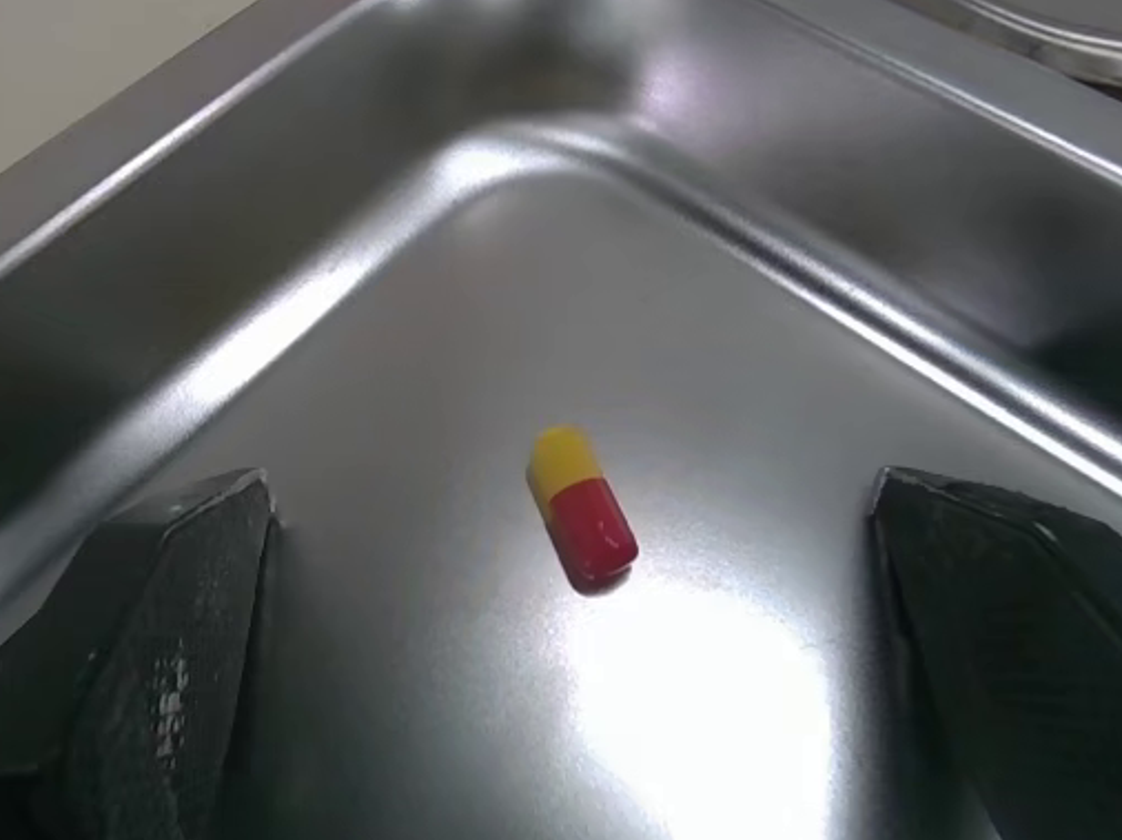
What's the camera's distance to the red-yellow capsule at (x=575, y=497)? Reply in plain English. The range from the camera to the red-yellow capsule at (x=575, y=497) is 10cm.
